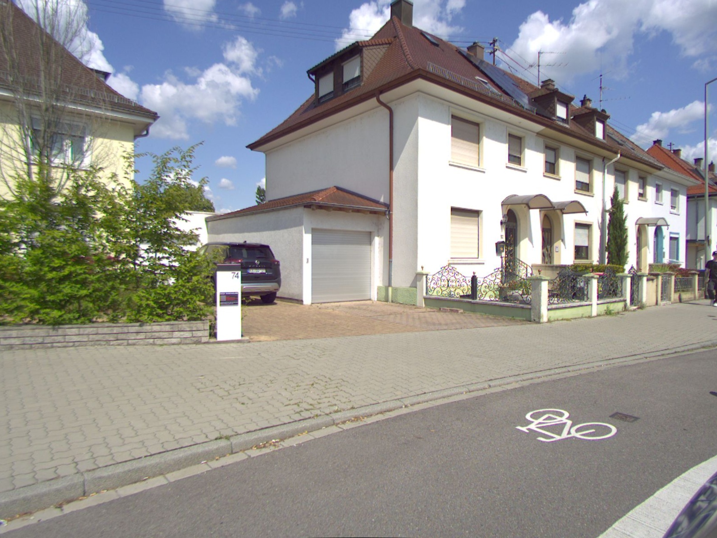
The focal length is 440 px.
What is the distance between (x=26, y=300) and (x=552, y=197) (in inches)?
671

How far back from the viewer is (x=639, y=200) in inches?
915

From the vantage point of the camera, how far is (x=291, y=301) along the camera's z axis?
512 inches

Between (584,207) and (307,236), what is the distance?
38.3ft

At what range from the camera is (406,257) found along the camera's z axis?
13.2 meters

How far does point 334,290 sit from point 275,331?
5405 millimetres

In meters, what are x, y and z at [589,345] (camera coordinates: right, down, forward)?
(4.05, 1.29, 7.79)

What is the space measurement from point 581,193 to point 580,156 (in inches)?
66.4

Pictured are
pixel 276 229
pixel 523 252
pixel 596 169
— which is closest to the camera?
pixel 276 229

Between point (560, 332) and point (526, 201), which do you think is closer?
point (560, 332)

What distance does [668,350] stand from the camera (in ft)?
25.2

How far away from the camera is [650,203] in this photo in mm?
24270

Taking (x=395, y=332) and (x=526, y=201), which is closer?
(x=395, y=332)

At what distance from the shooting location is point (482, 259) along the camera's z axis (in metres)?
14.7

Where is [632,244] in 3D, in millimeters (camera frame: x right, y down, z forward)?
(14079, -1224, 22732)

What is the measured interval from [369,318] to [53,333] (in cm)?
582

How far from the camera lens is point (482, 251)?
48.7 feet

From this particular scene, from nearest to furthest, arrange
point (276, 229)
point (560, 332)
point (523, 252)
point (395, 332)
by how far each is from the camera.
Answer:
point (395, 332) < point (560, 332) < point (276, 229) < point (523, 252)

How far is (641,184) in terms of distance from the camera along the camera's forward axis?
23258 millimetres

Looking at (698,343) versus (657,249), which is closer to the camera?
(698,343)

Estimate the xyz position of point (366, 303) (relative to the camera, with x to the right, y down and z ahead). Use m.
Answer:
(0.24, 0.97, 13.04)

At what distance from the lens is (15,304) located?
20.5 feet

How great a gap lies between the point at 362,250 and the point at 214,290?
7450 millimetres
